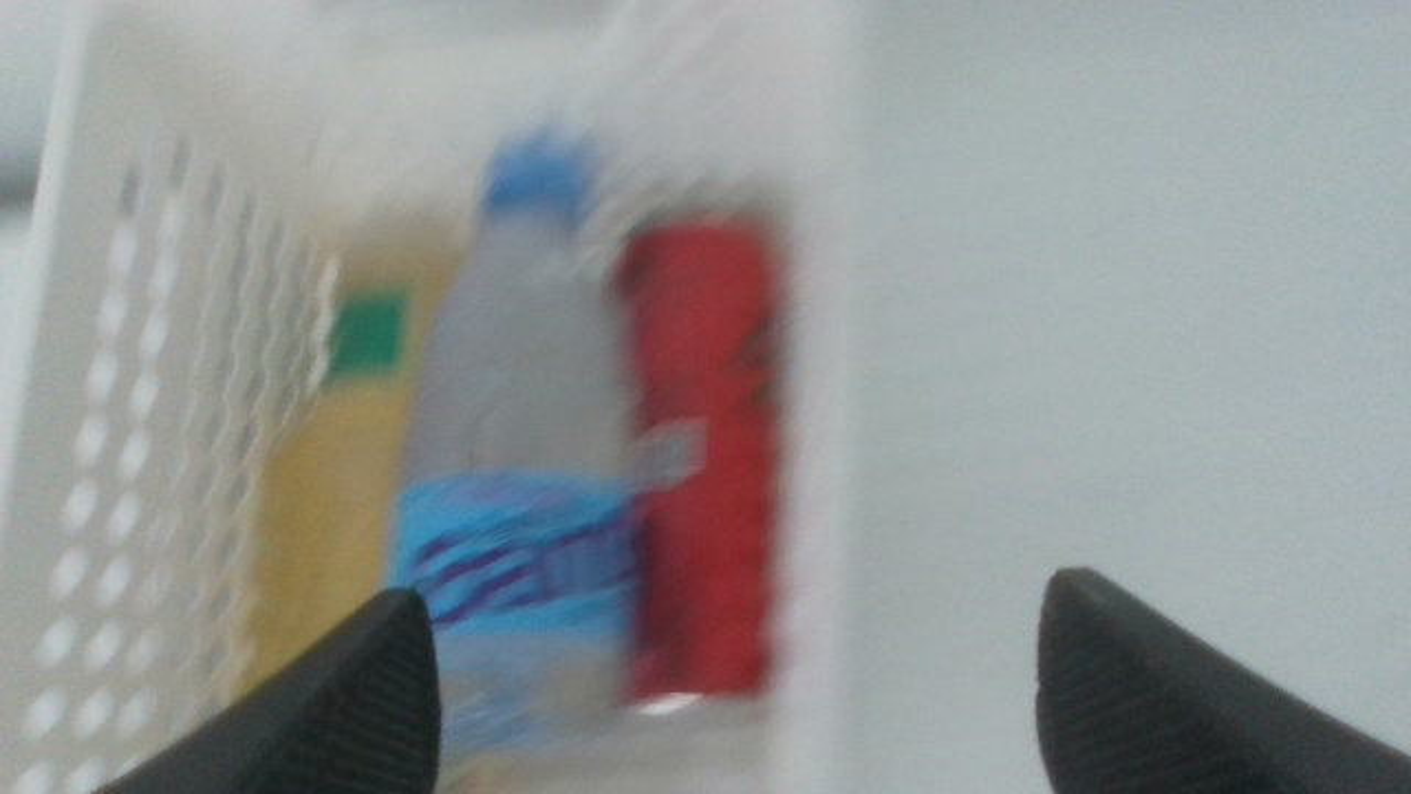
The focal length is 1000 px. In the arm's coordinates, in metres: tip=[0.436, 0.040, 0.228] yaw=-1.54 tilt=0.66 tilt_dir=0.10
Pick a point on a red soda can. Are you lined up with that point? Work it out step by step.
Red soda can: at (697, 263)
Where the gripper would land if lowered straight down: (768, 665)
Error right in the image ~ -0.013 m
Error up in the image ~ 0.117 m
Image right, in the arm's axes = (cos(yaw), sin(yaw)) = (cos(-1.54), sin(-1.54)) = (0.031, -1.000)
Image up, in the arm's axes = (-sin(yaw), cos(yaw)) = (1.000, 0.031)
Move = error right * image right + error up * image up = -0.013 * (0.031, -1.000) + 0.117 * (1.000, 0.031) = (0.117, 0.017) m
Target = tip + move = (0.436, 0.040) + (0.117, 0.017) = (0.553, 0.057) m
Distance to move = sqrt(0.117**2 + 0.017**2) = 0.118 m
Lined up (within 0.02 m)? 0.118 >= 0.02, so no
